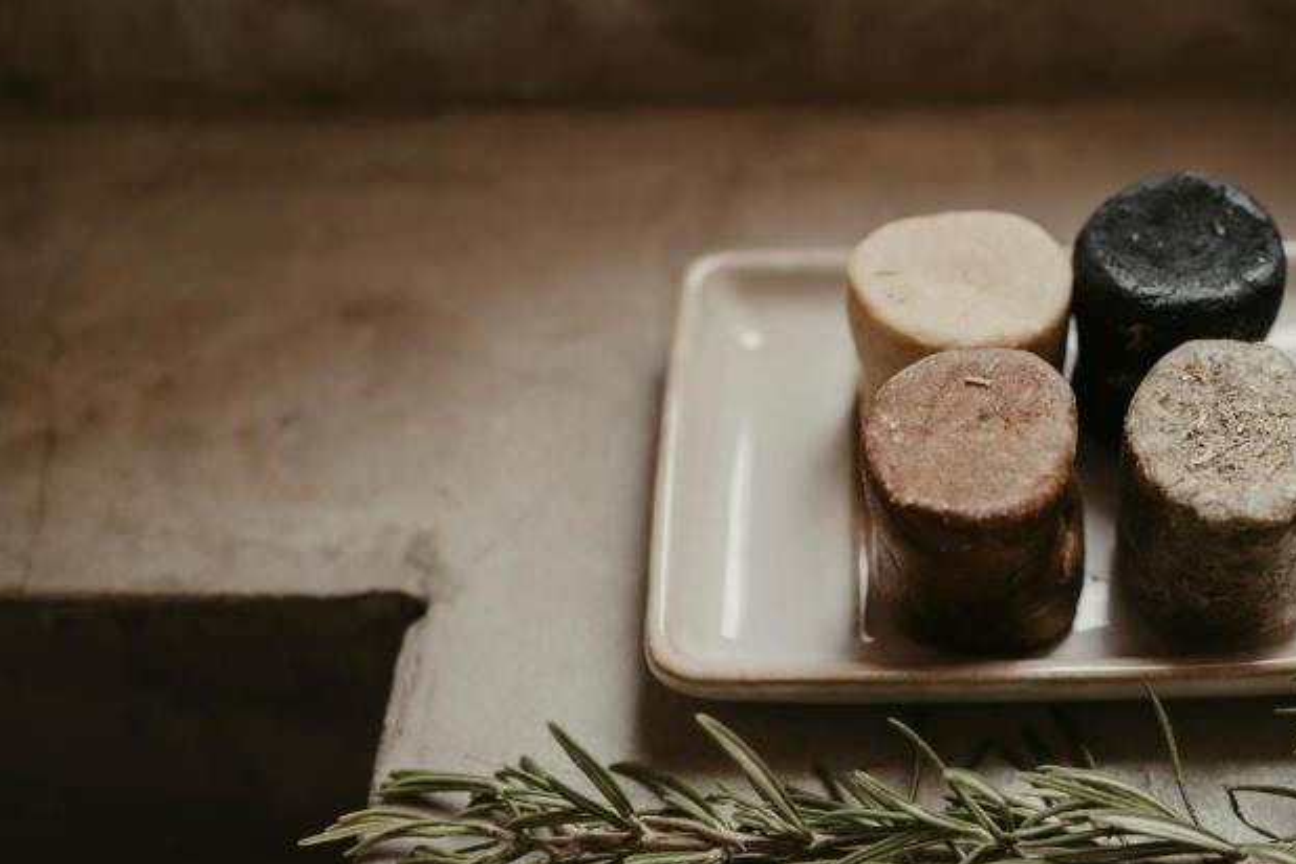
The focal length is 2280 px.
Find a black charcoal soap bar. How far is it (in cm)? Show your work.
Pixel: (1167, 284)
Edges: (1076, 405), (1246, 193)
Size in the image = √((1246 − 1076)² + (405 − 193)²) = 272 px
Actual size ≈ 4.7 cm
Depth = focal length × actual size ÷ size in the image = 2280 × 4.7 ÷ 272 = 39.4 cm
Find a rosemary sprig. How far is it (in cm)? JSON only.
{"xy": [990, 856], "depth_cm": 36.2}
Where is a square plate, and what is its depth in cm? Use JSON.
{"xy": [806, 506], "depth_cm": 41.6}
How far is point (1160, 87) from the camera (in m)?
0.492
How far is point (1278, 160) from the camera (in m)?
0.480
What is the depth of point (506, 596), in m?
0.413
